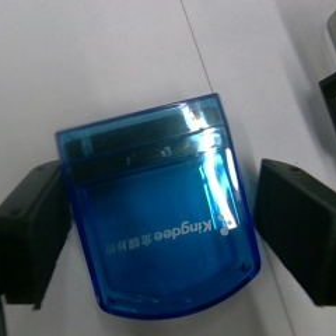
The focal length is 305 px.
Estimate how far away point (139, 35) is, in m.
0.12
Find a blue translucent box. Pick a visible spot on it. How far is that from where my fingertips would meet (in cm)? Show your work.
Where the fingertips would meet: pixel (159, 191), depth: about 11.2 cm
Blue translucent box: pixel (159, 210), depth: about 8.5 cm
Forward = object depth - fingertip depth = 8.5 - 11.2 = -2.7 cm
Right of the fingertips: about -0.2 cm
Down from the fingertips: about 0.3 cm
Straight-line distance = sqrt(forward^2 + right^2 + down^2) = sqrt((-2.7)^2 + (-0.2)^2 + 0.3^2) = 2.7 cm
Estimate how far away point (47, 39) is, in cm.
11.6
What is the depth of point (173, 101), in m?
0.11
